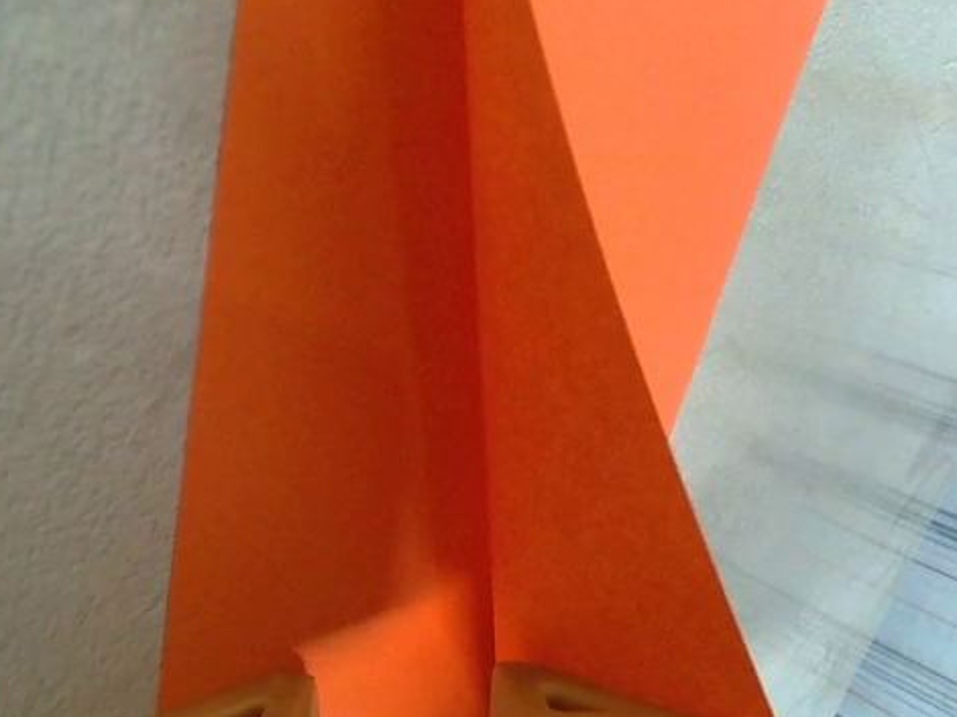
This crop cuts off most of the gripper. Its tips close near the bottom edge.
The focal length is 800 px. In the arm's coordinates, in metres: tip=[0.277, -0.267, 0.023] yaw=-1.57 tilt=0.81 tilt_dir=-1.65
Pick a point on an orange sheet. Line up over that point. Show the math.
Orange sheet: pixel (432, 491)
Going straight down, the gripper lands at: (367, 676)
Error right in the picture ≈ 0.010 m
Error up in the picture ≈ 0.022 m
Picture right, in the arm's axes = (cos(yaw), sin(yaw)) = (cos(-1.57), sin(-1.57)) = (0.001, -1.000)
Picture up, in the arm's axes = (-sin(yaw), cos(yaw)) = (1.000, 0.001)
Move = error right · picture right + error up · picture up = 0.010 · (0.001, -1.000) + 0.022 · (1.000, 0.001) = (0.022, -0.010) m
Target = tip + move = (0.277, -0.267) + (0.022, -0.010) = (0.299, -0.277) m
Length of the move = √(0.022² + (-0.010)²) = 0.024 m
Lined up already (within 0.02 m)? 0.024 ≥ 0.02, so no
